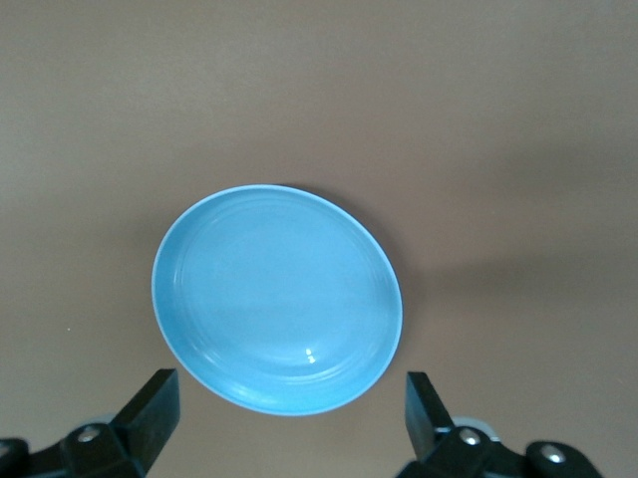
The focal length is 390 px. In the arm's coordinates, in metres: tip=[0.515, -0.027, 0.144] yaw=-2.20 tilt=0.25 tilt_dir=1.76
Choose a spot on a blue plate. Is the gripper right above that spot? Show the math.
Blue plate: at (277, 296)
Going straight down, the gripper lands at: (336, 264)
Gap right in the picture ≈ -0.049 m
Gap up in the picture ≈ -0.032 m
Picture right, in the arm's axes = (cos(yaw), sin(yaw)) = (cos(-2.20), sin(-2.20)) = (-0.589, -0.808)
Picture up, in the arm's axes = (-sin(yaw), cos(yaw)) = (0.808, -0.589)
Move = gap right × picture right + gap up × picture up = -0.049 × (-0.589, -0.808) + (-0.032) × (0.808, -0.589) = (0.003, 0.058) m
Target = tip + move = (0.515, -0.027) + (0.003, 0.058) = (0.518, 0.031) m
Distance to move = √(0.003² + 0.058²) = 0.058 m
Lined up (within 0.02 m)? 0.058 ≥ 0.02, so no
